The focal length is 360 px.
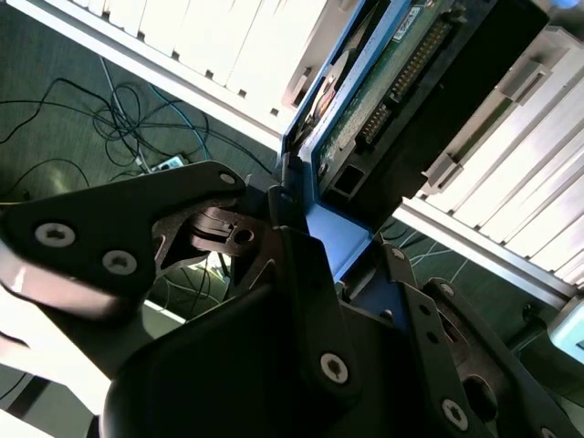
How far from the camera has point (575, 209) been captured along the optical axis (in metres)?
0.41

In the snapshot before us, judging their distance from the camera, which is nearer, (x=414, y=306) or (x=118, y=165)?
(x=414, y=306)

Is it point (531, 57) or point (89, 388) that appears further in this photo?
point (531, 57)

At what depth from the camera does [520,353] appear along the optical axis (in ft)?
5.07

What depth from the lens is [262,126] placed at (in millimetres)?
413

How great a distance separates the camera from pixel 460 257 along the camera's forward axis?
4.797ft

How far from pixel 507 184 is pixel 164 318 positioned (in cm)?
122.1

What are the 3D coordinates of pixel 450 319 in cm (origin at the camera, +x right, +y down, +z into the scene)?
(5.0, 3.2, 11.2)

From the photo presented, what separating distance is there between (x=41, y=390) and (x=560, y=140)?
1.22 metres

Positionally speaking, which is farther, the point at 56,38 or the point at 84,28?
the point at 56,38

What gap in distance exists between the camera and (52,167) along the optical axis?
147.6 cm

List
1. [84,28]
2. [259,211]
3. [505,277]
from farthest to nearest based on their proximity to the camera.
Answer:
1. [505,277]
2. [84,28]
3. [259,211]

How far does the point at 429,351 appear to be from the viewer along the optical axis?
83 millimetres

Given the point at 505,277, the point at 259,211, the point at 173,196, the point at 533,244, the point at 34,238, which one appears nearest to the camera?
the point at 34,238

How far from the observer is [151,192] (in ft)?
0.29

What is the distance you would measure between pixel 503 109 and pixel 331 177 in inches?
12.38

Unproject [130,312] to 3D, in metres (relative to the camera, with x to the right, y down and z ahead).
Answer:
(-0.030, 0.018, 0.068)

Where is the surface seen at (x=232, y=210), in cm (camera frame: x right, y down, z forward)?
(-1.7, -0.2, 10.6)

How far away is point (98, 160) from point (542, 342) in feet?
6.61

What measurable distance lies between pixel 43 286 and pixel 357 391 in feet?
0.19

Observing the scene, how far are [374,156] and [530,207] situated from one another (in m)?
0.39

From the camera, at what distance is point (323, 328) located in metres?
0.07

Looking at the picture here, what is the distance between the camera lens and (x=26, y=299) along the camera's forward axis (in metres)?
0.06
